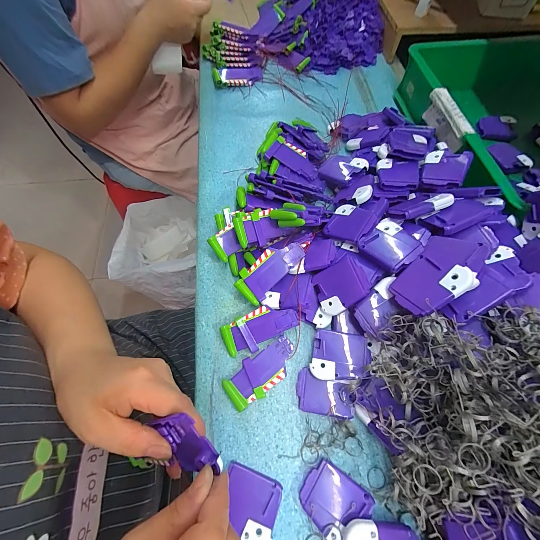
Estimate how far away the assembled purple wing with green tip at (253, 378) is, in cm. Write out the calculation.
Endpoints: (224, 391), (293, 348)
Real size ~ 9.2 cm
Apparent size = sqrt((293 - 224)**2 + (391 - 348)**2) = 81 px
Focal length ~ 260 px
Depth = focal length * real size / apparent size = 260 * 9.2 / 81 = 29.5 cm
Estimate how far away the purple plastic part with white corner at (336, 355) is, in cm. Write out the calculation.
Endpoints: (311, 355), (370, 355)
Real size ~ 6.6 cm
Apparent size = 370 - 311 = 59 px
Depth = focal length * real size / apparent size = 260 * 6.6 / 59 = 29.1 cm
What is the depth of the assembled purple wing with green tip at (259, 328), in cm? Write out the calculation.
Endpoints: (225, 346), (295, 311)
Real size ~ 9.4 cm
Apparent size = sqrt((295 - 225)**2 + (346 - 311)**2) = 78 px
Depth = focal length * real size / apparent size = 260 * 9.4 / 78 = 31.3 cm
